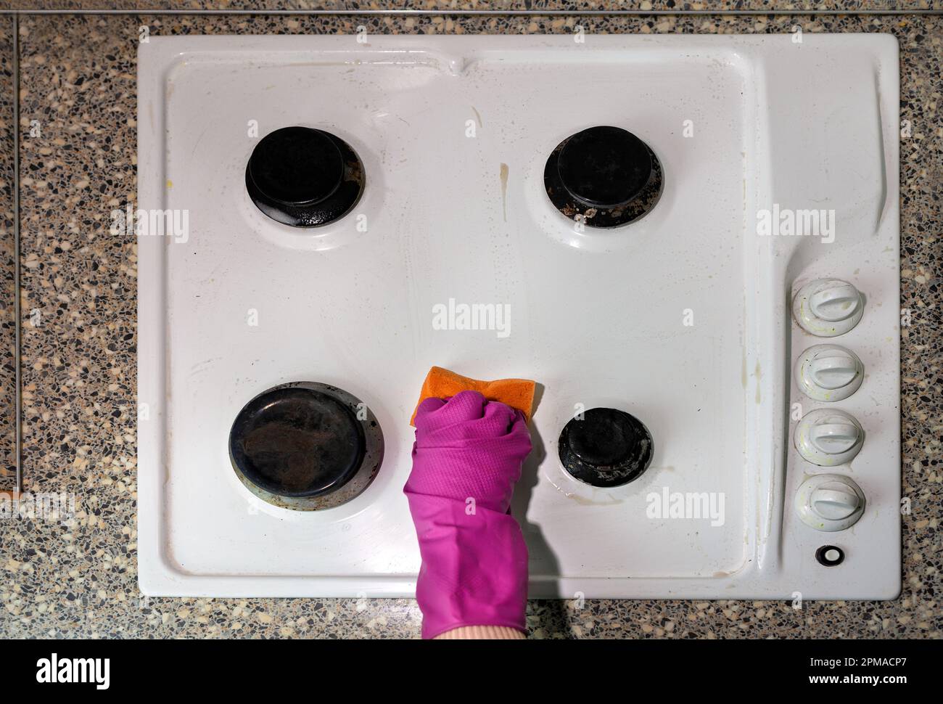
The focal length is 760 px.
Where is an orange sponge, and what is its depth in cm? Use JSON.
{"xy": [487, 389], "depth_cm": 58.0}
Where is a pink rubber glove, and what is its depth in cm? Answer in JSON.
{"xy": [468, 513], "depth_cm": 55.9}
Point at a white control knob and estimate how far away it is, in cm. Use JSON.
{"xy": [828, 307], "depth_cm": 56.7}
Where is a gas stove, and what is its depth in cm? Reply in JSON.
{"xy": [540, 276], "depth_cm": 58.9}
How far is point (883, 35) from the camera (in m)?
0.589
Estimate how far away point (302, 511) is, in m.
0.592
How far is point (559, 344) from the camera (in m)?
0.590
